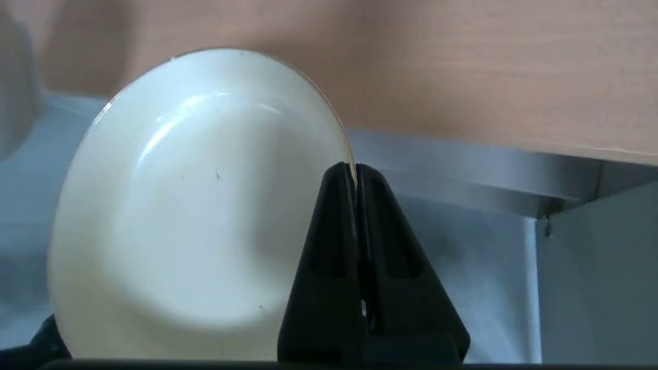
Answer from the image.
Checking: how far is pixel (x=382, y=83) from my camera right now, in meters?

0.221 m

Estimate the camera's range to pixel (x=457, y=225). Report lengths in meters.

0.883 m

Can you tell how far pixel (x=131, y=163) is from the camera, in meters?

0.188 m

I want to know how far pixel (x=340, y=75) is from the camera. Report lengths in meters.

0.234 m

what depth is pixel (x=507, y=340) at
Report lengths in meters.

0.848 m

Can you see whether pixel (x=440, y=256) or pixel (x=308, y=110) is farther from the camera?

Pixel (x=440, y=256)

